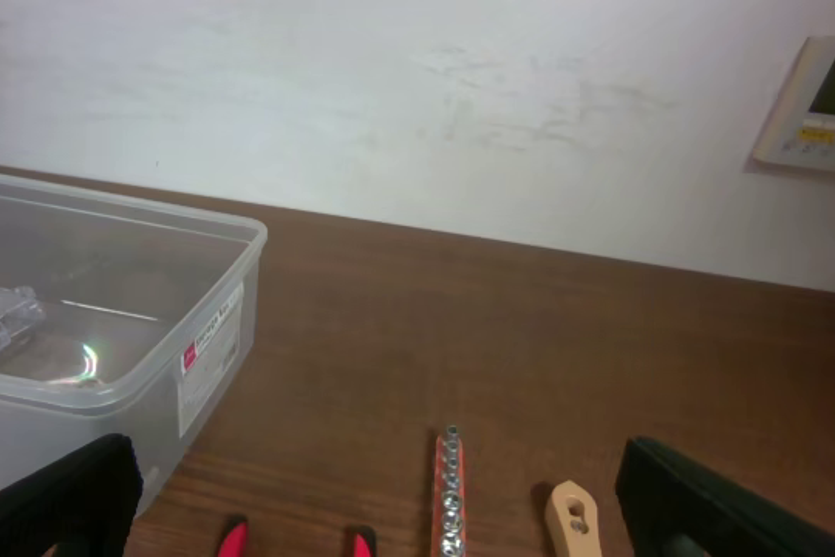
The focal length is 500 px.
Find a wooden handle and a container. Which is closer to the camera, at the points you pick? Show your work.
Wooden handle: pixel (572, 511), depth ≈ 28.2 cm
Container: pixel (74, 293), depth ≈ 40.4 cm
Comparison: 28.2 < 40.4
Answer: wooden handle
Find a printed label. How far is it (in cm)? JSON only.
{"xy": [207, 355], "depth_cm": 27.8}
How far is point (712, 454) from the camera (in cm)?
34.6
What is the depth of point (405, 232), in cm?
61.4
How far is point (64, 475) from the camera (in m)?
0.074
